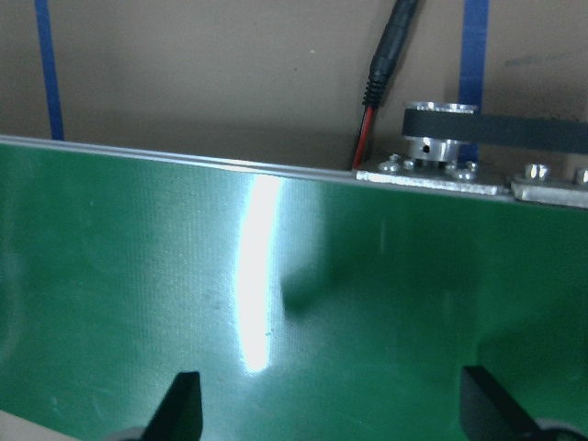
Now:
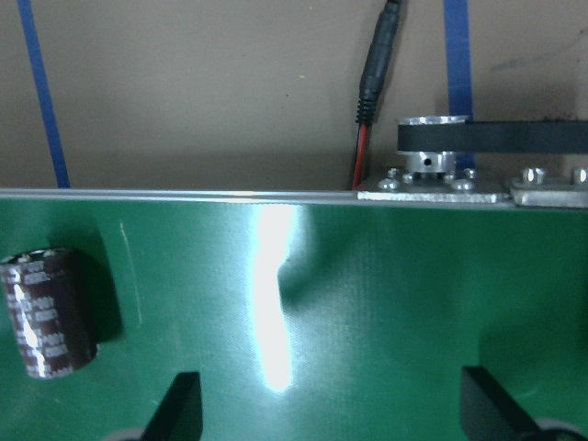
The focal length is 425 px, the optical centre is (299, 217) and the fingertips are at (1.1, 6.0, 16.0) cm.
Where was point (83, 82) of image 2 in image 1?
[87, 34]
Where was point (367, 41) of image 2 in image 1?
[382, 21]
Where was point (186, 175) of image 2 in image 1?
[184, 141]
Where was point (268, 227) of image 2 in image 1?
[263, 199]
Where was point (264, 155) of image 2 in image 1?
[265, 129]
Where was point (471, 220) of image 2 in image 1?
[469, 211]
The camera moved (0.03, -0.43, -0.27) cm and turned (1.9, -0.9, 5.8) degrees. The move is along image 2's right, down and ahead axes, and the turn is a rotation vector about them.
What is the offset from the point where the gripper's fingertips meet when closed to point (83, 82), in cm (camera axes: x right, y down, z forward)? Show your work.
Match in image 1: (87, 34)
Lens distortion: small
Without the rotation = (87, 34) rotated by (-1.9, 0.9, -5.8) degrees = (82, 73)
Shift in y = 73 − 82 = -9 px, too small to triangulate
Estimated depth ≈ 25.7 cm
Right of the camera = (x − centre x) × depth ÷ focal length = (83 − 299) × 25.7 ÷ 425 = -13.1 cm
Down from the camera = (y − centre y) × depth ÷ focal length = (82 − 217) × 25.7 ÷ 425 = -8.2 cm
Offset = (right, down, depth) − fingertips = (-13.1, -8.2, 25.7) − (1.1, 6.0, 16.0) = (-14.2, -14.2, 9.7) cm
Would closing now pinch that exact spot? no
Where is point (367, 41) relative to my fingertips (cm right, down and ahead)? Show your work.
Match in image 1: (382, 21)
Lens distortion: small, but the shift is too small to rely on once the turn is undone
Estimated depth ≈ 20.4 cm
Right of the camera = (x − centre x) × depth ÷ focal length = (367 − 299) × 20.4 ÷ 425 = 3.3 cm
Down from the camera = (y − centre y) × depth ÷ focal length = (41 − 217) × 20.4 ÷ 425 = -8.4 cm
Offset = (right, down, depth) − fingertips = (3.3, -8.4, 20.4) − (1.1, 6.0, 16.0) = (2.2, -14.4, 4.4) cm
Would closing now pinch that exact spot? no
